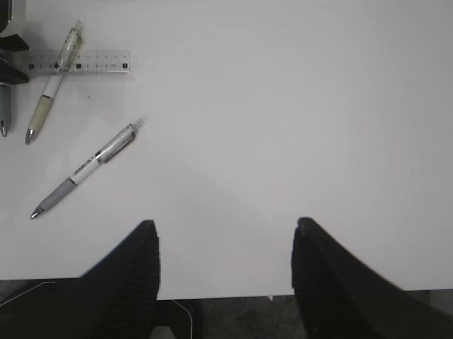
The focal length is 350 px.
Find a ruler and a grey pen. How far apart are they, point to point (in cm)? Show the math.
Ruler: at (92, 61), depth ≈ 39.6 cm
Grey pen: at (84, 170), depth ≈ 36.6 cm
Gap across the image ≈ 12.3 cm
Depth gap = 39.6 - 36.6 = 3.0 cm
Straight-line distance = sqrt(gap across the image^2 + depth gap^2) = sqrt(12.3^2 + 3.0^2) = 12.7 cm
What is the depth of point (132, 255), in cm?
9.2
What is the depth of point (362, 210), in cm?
38.7
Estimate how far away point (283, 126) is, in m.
0.397
